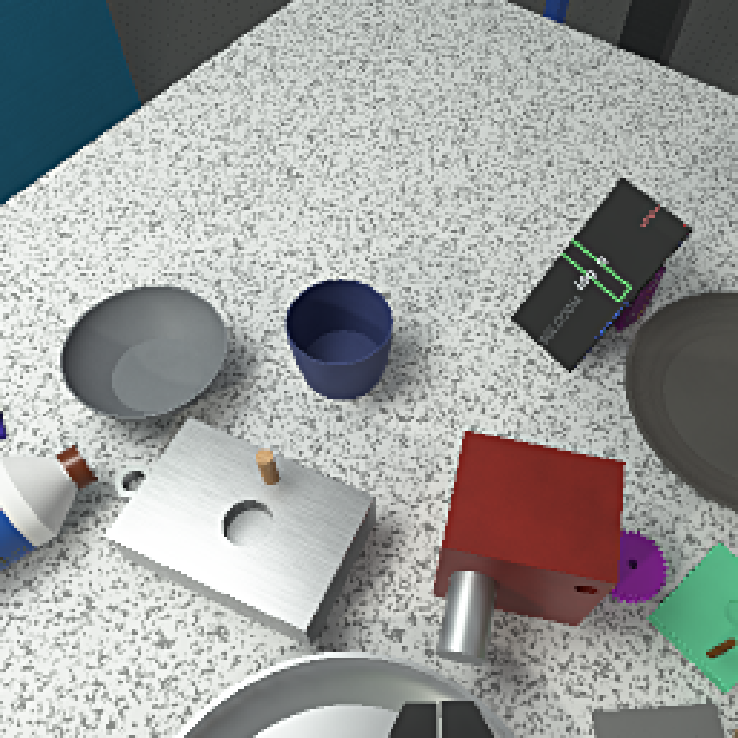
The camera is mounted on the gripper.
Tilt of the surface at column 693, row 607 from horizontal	0 degrees
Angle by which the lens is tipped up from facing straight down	34 degrees
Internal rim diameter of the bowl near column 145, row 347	12.0 centimeters
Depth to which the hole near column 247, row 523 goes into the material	1.8 centimeters
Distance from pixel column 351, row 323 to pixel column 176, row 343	14.5 centimeters
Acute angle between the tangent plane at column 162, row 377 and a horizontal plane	0 degrees
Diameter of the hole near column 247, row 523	3.3 centimeters
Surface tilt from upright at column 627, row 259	45 degrees
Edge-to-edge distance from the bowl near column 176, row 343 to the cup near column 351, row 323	4.7 centimeters
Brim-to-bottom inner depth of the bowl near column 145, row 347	3.6 centimeters
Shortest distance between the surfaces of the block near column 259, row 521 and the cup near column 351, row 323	7.2 centimeters
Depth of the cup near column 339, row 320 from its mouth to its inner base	5.8 centimeters
